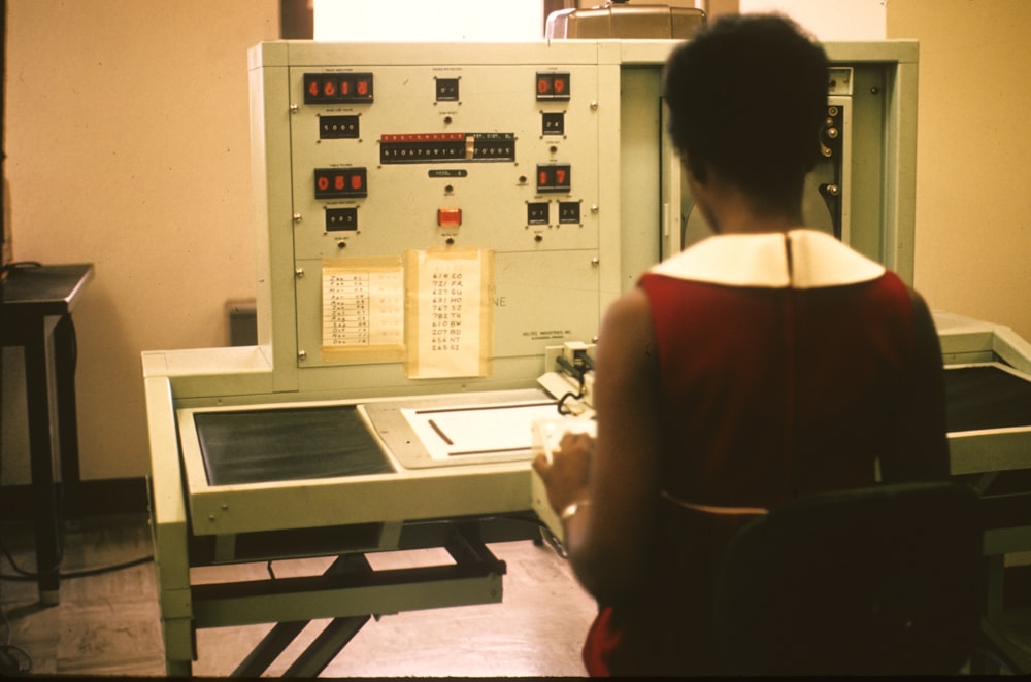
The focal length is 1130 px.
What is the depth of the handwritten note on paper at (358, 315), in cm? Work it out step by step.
Opposite edges: (363, 257), (363, 362)
True span ≈ 19.3 cm
Span in the image = 362 − 257 = 105 px
Depth = focal length × true span / span in the image = 1130 × 19.3 / 105 = 207.7 cm
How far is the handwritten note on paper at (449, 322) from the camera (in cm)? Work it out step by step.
Opposite edges: (450, 248), (450, 378)
True span ≈ 24.6 cm
Span in the image = 378 − 248 = 130 px
Depth = focal length × true span / span in the image = 1130 × 24.6 / 130 = 213.8 cm
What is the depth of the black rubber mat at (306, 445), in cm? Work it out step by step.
Opposite edges: (199, 451), (377, 441)
True span ≈ 28.9 cm
Span in the image = √((377 − 199)² + (451 − 441)²) = 178 px
Depth = focal length × true span / span in the image = 1130 × 28.9 / 178 = 183.5 cm
